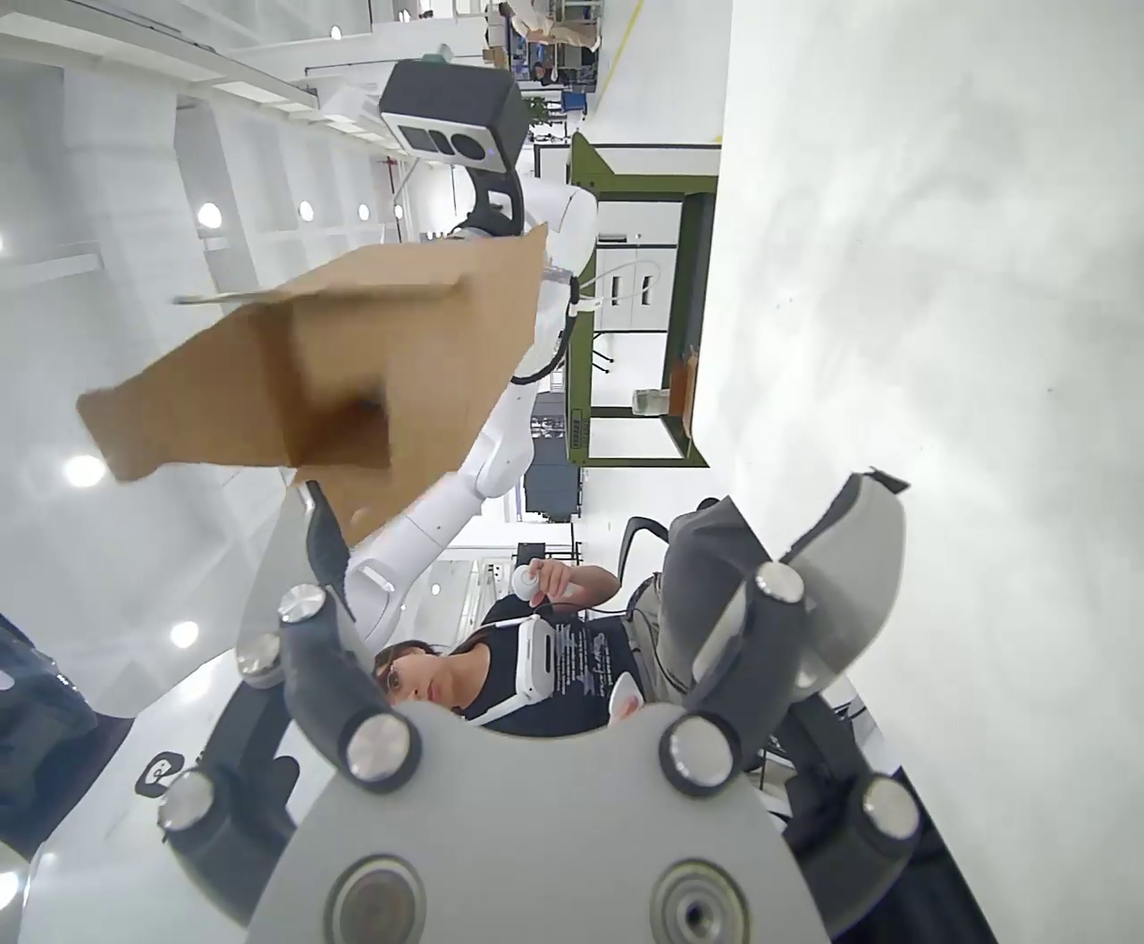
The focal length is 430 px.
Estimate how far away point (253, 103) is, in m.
4.110
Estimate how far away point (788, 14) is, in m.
0.338
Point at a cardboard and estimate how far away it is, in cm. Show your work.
Location: (283, 388)
Opposite edges: (287, 283), (417, 495)
Apparent size = √((417 − 287)² + (495 − 283)²) = 249 px
Real size ≈ 9.2 cm
Depth = focal length × real size / apparent size = 430 × 9.2 / 249 = 15.9 cm
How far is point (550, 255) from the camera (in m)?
0.333
